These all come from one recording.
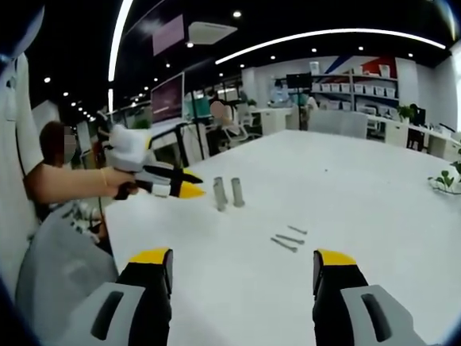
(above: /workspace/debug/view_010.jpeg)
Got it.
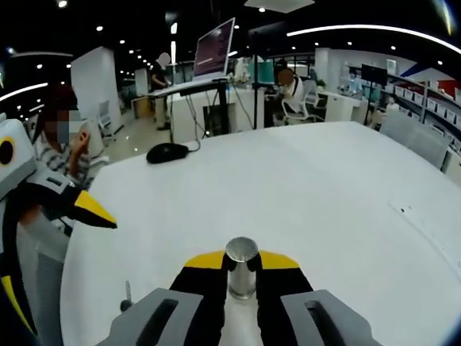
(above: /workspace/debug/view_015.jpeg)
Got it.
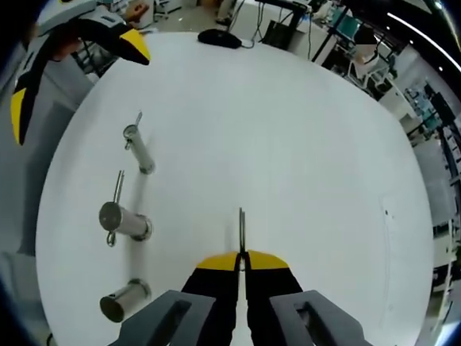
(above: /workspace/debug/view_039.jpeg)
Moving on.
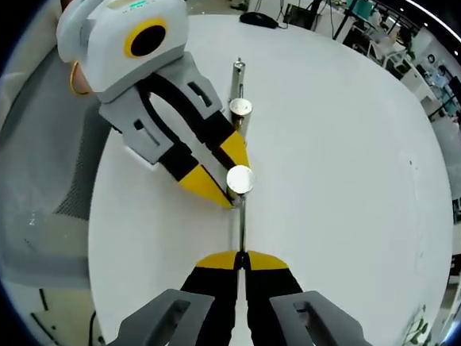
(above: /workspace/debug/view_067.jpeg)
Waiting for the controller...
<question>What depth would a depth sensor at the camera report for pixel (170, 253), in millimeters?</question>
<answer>147</answer>
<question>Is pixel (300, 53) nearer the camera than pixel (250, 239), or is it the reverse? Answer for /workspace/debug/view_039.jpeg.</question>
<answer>pixel (250, 239)</answer>
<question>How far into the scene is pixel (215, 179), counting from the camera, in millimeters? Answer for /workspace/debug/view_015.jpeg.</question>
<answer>311</answer>
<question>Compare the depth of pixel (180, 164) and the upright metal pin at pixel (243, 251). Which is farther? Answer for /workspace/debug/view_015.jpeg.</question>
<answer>pixel (180, 164)</answer>
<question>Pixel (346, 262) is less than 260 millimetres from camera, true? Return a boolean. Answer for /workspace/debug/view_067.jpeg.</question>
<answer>True</answer>
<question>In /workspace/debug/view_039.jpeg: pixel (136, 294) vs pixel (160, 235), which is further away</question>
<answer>pixel (160, 235)</answer>
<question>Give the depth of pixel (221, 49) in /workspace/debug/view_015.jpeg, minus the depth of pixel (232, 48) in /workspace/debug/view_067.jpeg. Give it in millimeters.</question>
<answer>219</answer>
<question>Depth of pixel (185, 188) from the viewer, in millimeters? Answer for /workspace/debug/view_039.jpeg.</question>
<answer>168</answer>
